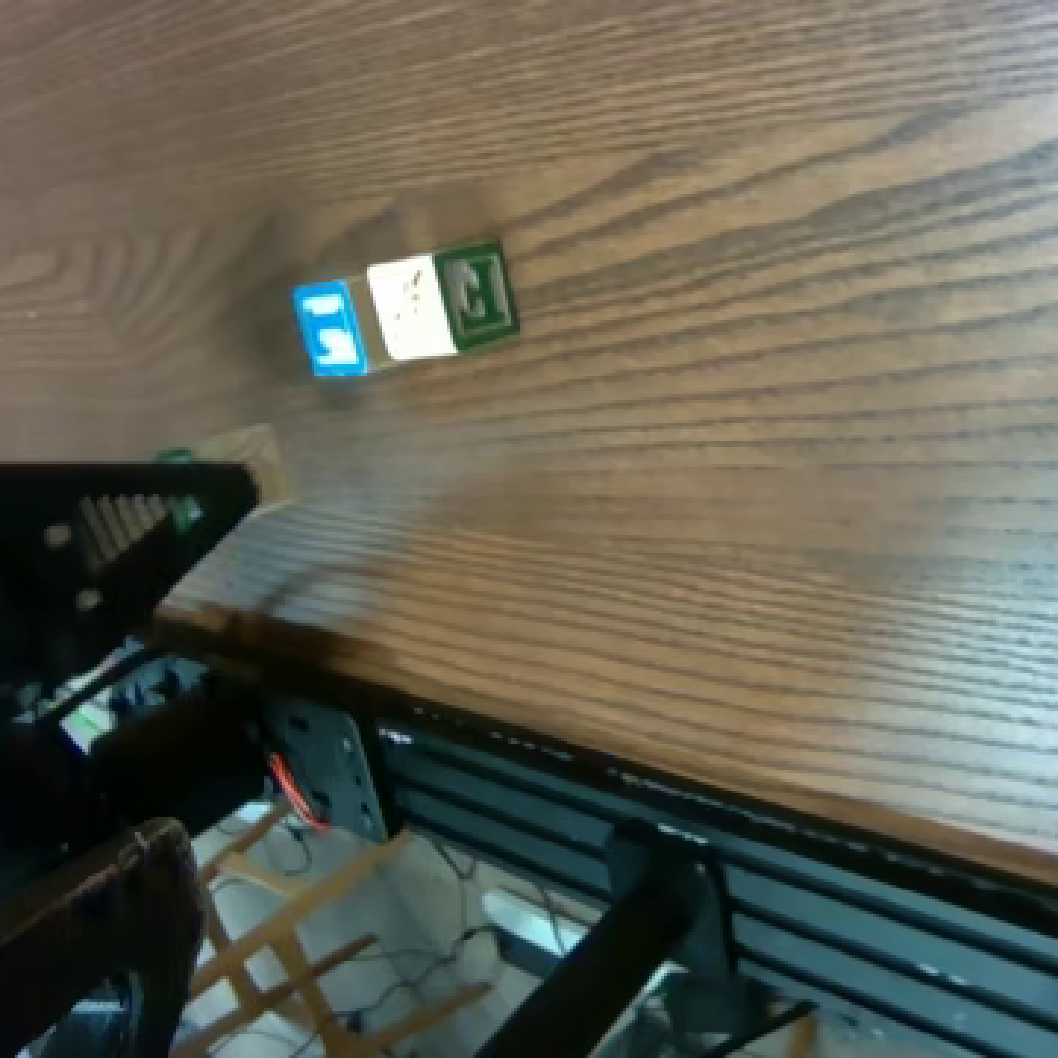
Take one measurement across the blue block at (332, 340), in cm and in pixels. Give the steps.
Real span ≈ 3.0 cm
Edges: (318, 282), (341, 373)
Apparent span = √((341 - 318)² + (373 - 282)²) = 94 px
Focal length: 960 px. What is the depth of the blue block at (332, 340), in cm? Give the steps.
Distance from the camera = focal length × real span / apparent span = 960 × 3.0 / 94 = 30.6 cm
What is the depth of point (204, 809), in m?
0.43
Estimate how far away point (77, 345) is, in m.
0.48
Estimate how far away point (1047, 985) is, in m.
0.25
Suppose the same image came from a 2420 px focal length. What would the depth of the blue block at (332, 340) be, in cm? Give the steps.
Distance from the camera = focal length × real span / apparent span = 2420 × 3.0 / 94 = 77.2 cm
